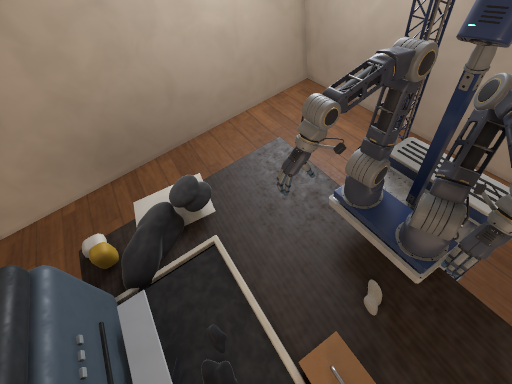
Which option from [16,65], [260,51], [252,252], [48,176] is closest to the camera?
[252,252]

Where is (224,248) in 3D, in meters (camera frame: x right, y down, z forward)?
(-0.150, 0.269, 1.211)

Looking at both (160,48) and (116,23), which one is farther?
(160,48)

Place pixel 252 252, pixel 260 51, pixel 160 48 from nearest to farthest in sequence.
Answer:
pixel 252 252
pixel 160 48
pixel 260 51

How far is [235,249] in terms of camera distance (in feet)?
4.042

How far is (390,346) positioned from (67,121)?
286.2 centimetres

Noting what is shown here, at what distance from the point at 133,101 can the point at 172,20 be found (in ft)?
2.693

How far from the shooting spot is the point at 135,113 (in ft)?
8.459

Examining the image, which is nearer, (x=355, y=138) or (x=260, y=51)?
(x=355, y=138)

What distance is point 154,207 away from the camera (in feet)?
4.558

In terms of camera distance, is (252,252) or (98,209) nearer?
(252,252)

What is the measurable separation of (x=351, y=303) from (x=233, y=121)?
261.8cm

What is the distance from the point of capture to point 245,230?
1287mm

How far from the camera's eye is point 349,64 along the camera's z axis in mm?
2714

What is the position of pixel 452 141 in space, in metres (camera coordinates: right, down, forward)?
(1.691, -0.435, 2.190)

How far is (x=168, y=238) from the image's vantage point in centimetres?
130.2

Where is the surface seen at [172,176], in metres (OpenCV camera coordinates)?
(-0.902, -0.167, 2.748)

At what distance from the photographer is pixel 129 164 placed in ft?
9.448

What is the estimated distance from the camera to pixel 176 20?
2.278m

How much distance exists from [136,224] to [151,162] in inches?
66.95

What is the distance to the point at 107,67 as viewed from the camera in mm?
2223

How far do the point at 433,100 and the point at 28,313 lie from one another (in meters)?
2.805

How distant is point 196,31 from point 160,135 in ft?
3.665
